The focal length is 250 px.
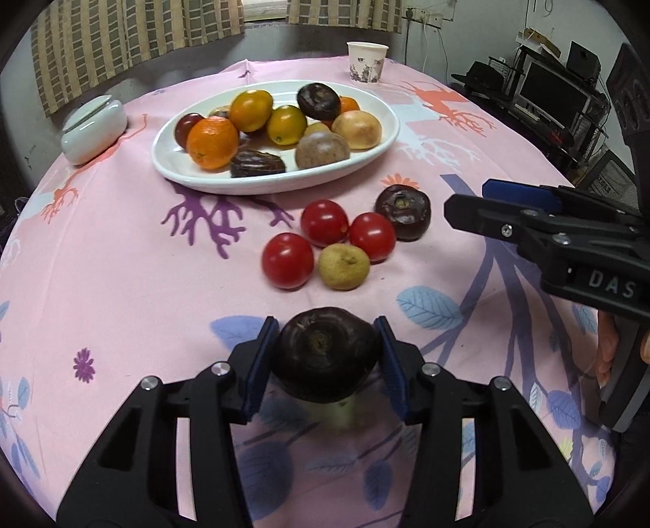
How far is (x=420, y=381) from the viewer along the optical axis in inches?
2.86

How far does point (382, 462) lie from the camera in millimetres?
86

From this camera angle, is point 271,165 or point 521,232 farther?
point 271,165

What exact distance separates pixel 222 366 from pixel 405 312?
0.10 metres

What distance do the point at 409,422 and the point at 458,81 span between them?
1520mm

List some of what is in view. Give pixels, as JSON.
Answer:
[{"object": "desk", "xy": [101, 260]}]

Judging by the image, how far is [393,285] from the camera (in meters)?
0.14

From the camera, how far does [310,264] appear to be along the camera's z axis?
0.436 feet

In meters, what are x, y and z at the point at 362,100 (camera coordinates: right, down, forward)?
(0.046, -0.192, 0.260)

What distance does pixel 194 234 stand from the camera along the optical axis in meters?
0.16

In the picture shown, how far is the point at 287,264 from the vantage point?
0.13 meters

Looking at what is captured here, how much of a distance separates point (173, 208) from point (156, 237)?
0.091 ft

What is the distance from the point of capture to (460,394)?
62mm

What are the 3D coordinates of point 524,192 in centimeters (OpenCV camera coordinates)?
(12.6, -4.1, 11.6)

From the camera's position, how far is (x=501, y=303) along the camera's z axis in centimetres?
13.8

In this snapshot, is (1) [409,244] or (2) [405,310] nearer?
(2) [405,310]

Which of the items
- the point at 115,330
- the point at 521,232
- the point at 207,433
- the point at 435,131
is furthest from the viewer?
the point at 435,131

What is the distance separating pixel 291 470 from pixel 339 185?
0.634 ft
